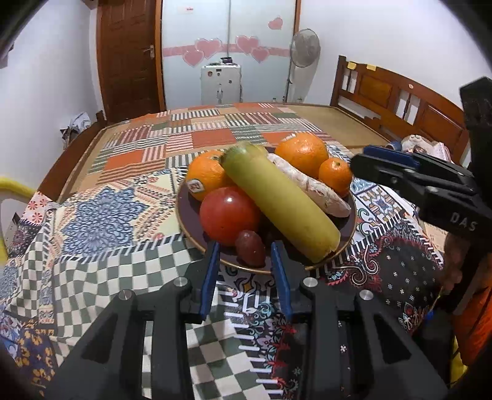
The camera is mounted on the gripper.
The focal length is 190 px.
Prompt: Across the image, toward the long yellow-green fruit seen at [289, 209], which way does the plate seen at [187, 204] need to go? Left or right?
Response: right

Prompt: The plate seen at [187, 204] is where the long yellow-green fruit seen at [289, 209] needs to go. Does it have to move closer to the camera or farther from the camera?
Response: farther

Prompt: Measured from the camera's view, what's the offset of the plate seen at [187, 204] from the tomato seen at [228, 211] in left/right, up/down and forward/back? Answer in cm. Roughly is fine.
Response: 5cm to the left, then 0cm up, then 5cm forward

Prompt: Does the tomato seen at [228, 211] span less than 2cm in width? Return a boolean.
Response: false

